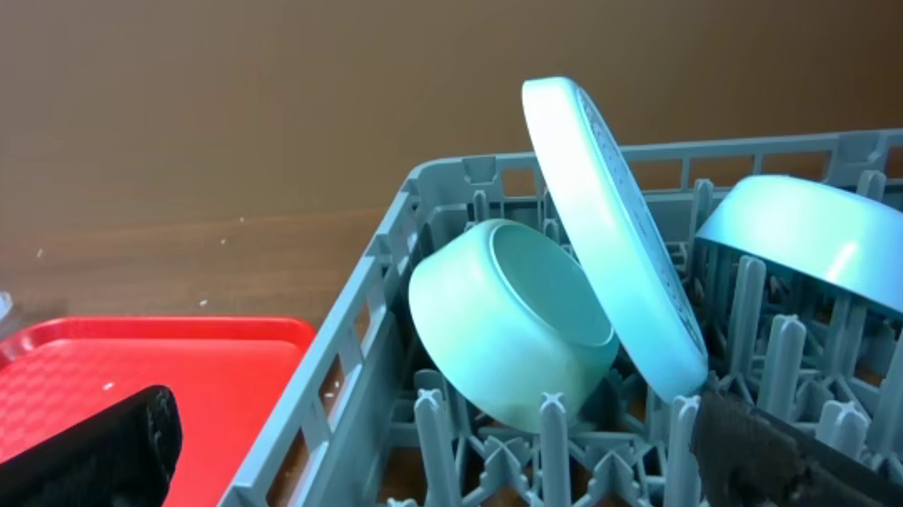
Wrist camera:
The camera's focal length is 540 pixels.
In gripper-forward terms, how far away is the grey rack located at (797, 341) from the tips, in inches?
Something like 4.9 inches.

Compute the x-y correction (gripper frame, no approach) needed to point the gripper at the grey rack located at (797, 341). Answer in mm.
Shift 160 millimetres to the right and 79 millimetres down.

